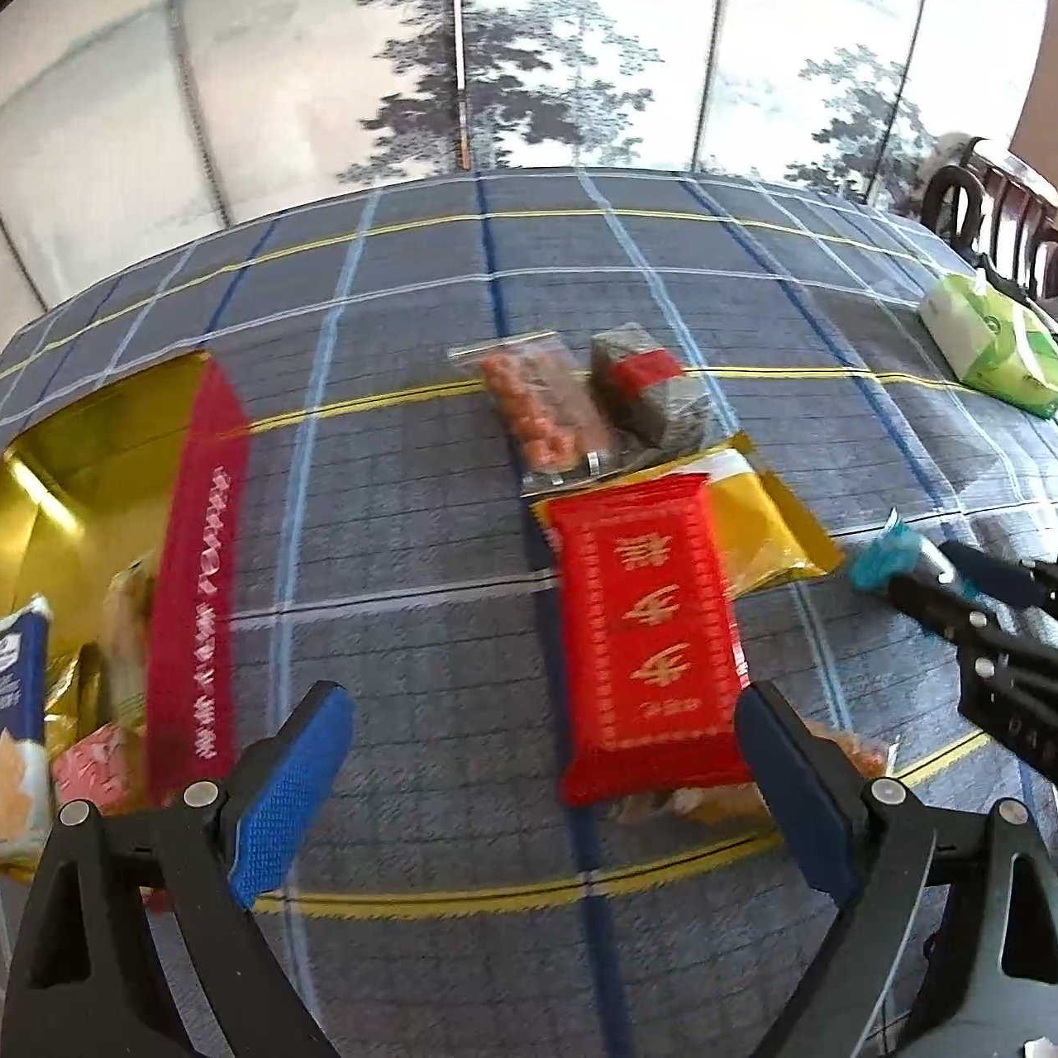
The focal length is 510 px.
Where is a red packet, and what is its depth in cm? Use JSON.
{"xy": [654, 656], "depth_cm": 15.0}
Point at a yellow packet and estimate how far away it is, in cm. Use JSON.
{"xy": [769, 540], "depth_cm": 17.7}
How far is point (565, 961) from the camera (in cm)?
12.0
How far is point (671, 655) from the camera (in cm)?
14.9
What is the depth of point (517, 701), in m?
0.17
